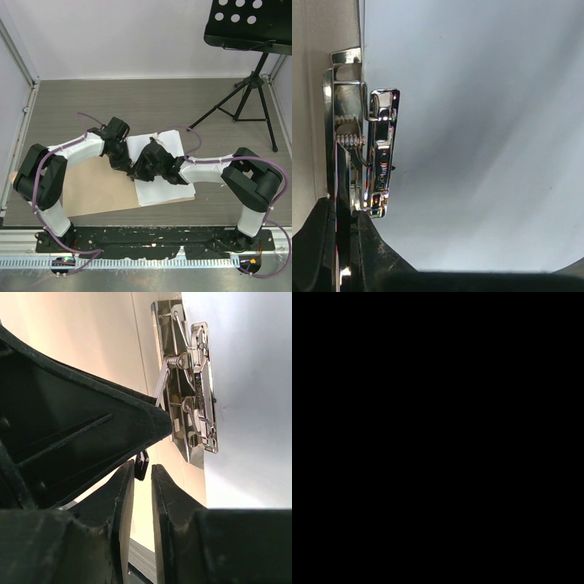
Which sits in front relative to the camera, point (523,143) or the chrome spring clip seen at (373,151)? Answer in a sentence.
From the camera's viewpoint, the closer of point (523,143) and the chrome spring clip seen at (373,151) is the chrome spring clip seen at (373,151).

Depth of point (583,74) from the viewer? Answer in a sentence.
Point (583,74) sits 18.5 cm from the camera.

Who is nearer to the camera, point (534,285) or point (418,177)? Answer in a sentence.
Comparing point (534,285) with point (418,177), the nearer to the camera is point (534,285).

